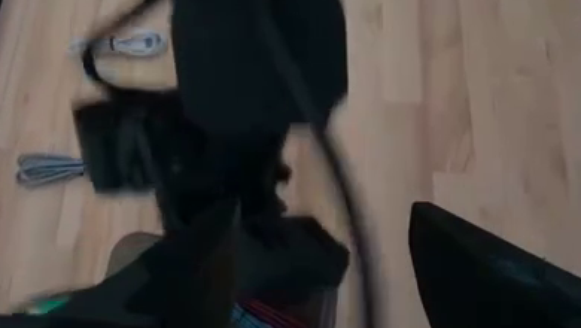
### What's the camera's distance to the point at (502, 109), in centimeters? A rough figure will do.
52 cm.

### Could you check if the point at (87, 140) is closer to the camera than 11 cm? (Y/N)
N.

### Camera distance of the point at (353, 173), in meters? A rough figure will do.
0.51 m.

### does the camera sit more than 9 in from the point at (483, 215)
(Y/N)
Y.

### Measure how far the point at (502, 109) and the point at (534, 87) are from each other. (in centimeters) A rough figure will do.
5 cm.

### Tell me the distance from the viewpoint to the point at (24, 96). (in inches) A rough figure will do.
22 in.

